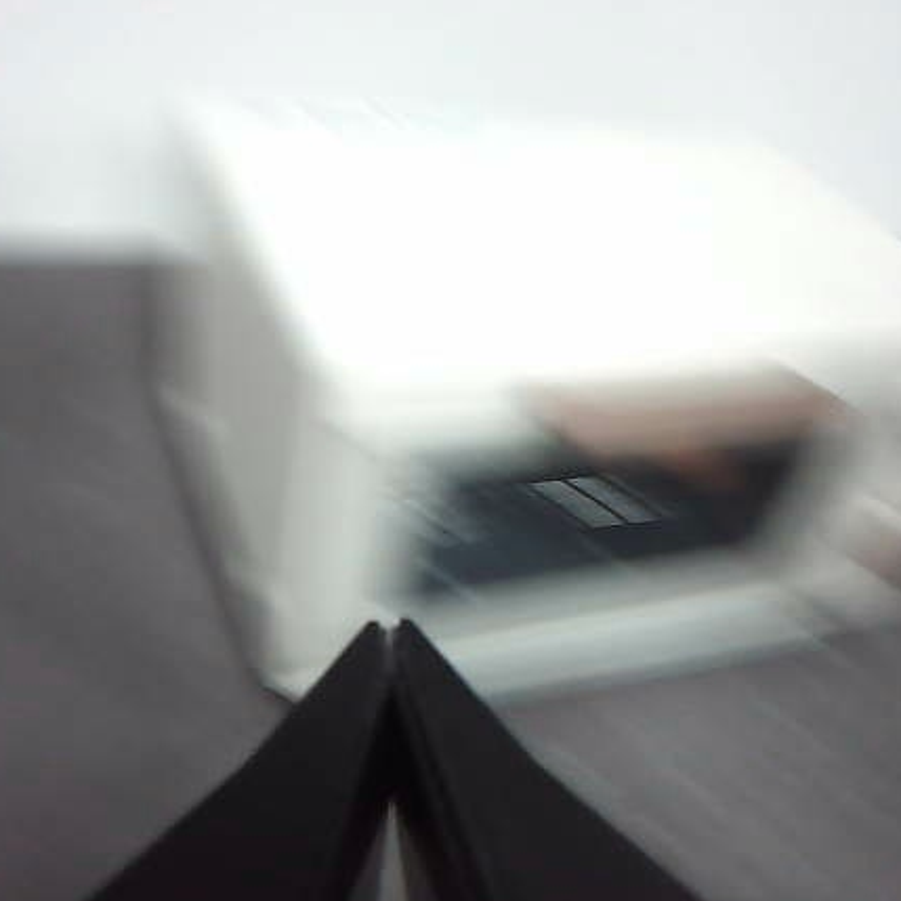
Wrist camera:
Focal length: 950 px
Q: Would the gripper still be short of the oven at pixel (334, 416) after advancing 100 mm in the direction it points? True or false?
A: true
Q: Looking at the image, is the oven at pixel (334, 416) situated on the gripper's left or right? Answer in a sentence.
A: With the gripper as reference, the oven at pixel (334, 416) sits to the left.
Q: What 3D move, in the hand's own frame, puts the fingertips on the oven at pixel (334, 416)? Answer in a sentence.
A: The hand-frame displacement from the fingertips to the oven at pixel (334, 416) is 21 mm to the left, 44 mm down and 203 mm forward.
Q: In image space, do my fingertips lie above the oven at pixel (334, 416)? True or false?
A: False.
